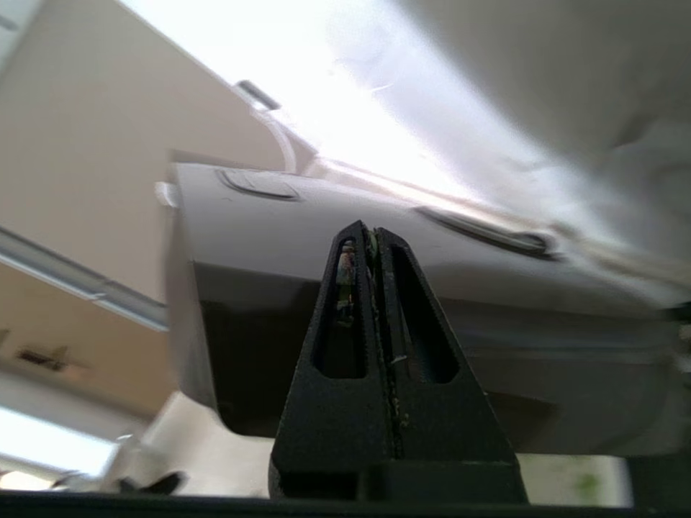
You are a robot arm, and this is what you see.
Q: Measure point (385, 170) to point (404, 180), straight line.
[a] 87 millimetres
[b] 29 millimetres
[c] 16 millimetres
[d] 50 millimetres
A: [d]
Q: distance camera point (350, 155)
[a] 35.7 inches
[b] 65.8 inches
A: [a]
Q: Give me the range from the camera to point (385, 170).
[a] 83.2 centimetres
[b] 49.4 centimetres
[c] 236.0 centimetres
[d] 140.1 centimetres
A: [a]
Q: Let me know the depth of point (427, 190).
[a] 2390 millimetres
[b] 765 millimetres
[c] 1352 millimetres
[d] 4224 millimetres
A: [b]
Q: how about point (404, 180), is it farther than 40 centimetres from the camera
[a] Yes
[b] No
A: [a]
